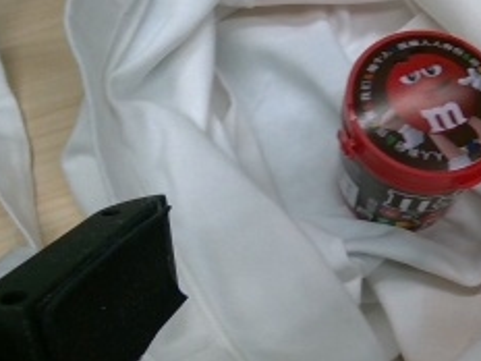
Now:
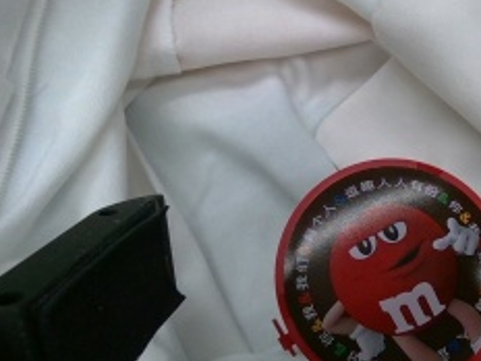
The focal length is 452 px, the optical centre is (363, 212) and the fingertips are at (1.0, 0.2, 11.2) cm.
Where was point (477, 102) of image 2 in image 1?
out of view
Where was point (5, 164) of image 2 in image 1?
[134, 27]
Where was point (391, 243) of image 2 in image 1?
[430, 77]
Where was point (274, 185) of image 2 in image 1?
[319, 98]
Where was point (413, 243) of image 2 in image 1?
[445, 78]
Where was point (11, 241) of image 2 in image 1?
[129, 84]
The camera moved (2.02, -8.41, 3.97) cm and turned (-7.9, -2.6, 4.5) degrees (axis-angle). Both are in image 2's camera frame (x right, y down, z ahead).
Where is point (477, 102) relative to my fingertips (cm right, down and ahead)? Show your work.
Same point in image 1: out of view, so can't triangulate
Depth ≈ 17.7 cm
Right of the camera = (x - centre x) * depth / focal length = (477 - 363) * 17.7 / 452 = 4.5 cm
Down from the camera = (y - centre y) * depth / focal length = (102 - 212) * 17.7 / 452 = -4.3 cm
From the fingertips = (right, down, depth) - fingertips = (4.5, -4.3, 17.7) - (1.0, 0.2, 11.2) = (3.5, -4.5, 6.5) cm
Would closing now pinch that exact spot? no
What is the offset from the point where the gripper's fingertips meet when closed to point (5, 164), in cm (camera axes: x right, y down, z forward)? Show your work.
Same point in image 1: (134, 27)
Lens distortion: small
Corrected for the turn = (134, 27) rotated by (7.9, 2.6, -4.5) degrees = (128, -26)
Shift in y = -26 - 164 = -190 px
Pixels from centre = -26 - 212 = -238 px
Depth = (focal length * move down - pixels from centre * move ahead) / shift = (452 * (-8.41) - (-238) * 3.97) / (-190) = (-3801.32 - (-944.86)) / (-190) = -2856.46 / (-190) = 15.0 cm
Right of the camera = (x - centre x) * depth / focal length = (5 - 363) * 15.0 / 452 = -11.9 cm
Down from the camera = (y - centre y) * depth / focal length = (164 - 212) * 15.0 / 452 = -1.6 cm
From the fingertips = (right, down, depth) - fingertips = (-11.9, -1.6, 15.0) - (1.0, 0.2, 11.2) = (-12.9, -1.8, 3.8) cm
Would closing now pinch that exact spot? no
